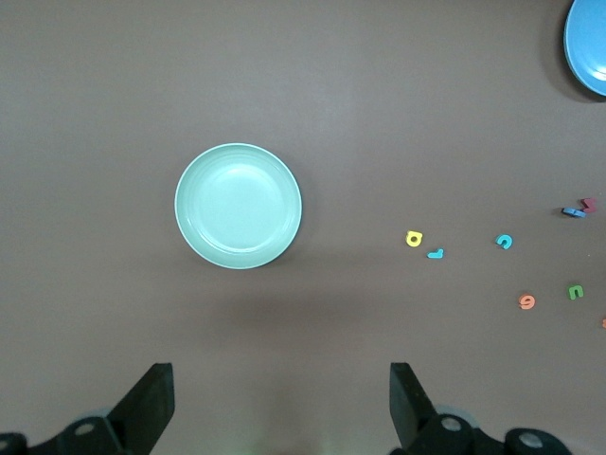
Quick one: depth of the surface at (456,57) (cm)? 57.3
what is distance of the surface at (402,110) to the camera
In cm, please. 58.3
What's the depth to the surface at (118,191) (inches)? 23.1
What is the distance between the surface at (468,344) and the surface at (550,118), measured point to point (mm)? 406
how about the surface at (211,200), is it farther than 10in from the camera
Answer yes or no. Yes
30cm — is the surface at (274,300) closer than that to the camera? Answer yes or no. No
